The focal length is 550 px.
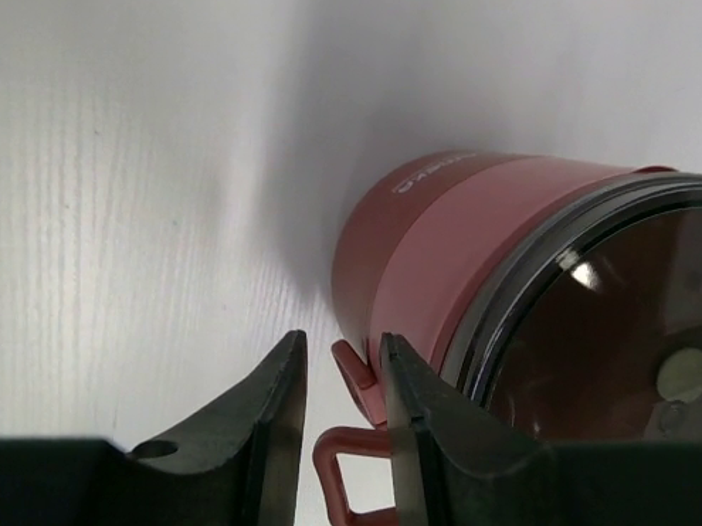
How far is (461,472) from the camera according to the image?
0.186 ft

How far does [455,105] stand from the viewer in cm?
31.8

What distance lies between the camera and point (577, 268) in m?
0.15

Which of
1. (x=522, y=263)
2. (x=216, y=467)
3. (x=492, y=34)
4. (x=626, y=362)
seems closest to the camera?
(x=216, y=467)

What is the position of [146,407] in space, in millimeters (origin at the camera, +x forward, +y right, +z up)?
(315, -117, -83)

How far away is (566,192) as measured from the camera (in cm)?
16.7

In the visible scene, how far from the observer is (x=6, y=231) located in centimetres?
27.4

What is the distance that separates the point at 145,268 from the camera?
296 mm

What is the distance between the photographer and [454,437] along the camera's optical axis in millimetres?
79

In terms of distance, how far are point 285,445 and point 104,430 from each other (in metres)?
0.26

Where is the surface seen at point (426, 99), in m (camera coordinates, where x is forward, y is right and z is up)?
(0.313, 0.042, 0.092)

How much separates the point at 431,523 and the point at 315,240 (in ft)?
0.84

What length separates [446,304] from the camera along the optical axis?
0.17m

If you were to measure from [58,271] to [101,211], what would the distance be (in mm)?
38

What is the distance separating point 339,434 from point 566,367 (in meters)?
0.07

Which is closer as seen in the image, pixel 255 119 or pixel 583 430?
pixel 583 430

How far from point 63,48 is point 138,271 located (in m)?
0.11

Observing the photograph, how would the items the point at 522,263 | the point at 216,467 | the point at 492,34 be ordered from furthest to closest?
the point at 492,34 → the point at 522,263 → the point at 216,467

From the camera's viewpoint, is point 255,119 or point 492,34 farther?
point 492,34

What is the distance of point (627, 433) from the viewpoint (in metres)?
0.19

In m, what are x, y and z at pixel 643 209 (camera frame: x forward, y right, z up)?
(0.154, 0.082, 0.015)

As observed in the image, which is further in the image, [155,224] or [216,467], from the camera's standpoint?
[155,224]

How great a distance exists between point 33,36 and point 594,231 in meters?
0.26
